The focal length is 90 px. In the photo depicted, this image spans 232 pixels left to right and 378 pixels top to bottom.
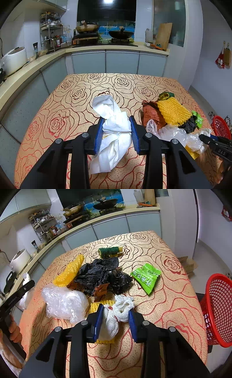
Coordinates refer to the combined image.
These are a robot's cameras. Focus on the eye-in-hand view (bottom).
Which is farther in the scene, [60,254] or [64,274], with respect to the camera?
[60,254]

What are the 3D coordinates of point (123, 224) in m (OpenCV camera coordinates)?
(0.087, -0.622, 0.768)

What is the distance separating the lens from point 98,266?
6.49 inches

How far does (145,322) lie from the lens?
7.8 cm

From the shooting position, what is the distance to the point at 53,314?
13.5 centimetres

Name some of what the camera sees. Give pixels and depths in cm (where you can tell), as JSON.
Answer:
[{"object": "red mesh basket", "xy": [219, 308]}, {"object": "green wrapper", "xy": [146, 277], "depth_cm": 15.3}, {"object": "black bag", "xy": [101, 274], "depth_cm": 15.7}, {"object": "yellow foam sleeve", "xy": [69, 271], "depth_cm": 14.4}, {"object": "green-yellow sponge", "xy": [109, 251], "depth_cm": 24.1}, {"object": "brown scrap", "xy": [101, 289], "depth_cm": 14.2}]

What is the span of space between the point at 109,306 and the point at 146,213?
3.237ft

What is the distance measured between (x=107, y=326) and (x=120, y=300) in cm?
3.8

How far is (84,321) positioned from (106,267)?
0.390 feet

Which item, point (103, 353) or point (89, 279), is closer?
point (103, 353)

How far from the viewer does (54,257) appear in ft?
2.452

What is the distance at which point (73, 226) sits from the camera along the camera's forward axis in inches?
33.31

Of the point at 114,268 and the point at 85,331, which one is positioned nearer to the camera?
the point at 85,331

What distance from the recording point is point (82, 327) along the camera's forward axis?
0.228ft

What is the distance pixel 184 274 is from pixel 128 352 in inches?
7.58

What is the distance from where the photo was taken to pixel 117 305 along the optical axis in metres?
0.113

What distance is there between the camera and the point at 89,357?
0.108 meters

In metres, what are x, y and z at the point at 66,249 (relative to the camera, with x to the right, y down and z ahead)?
(-0.611, -0.446, 0.947)
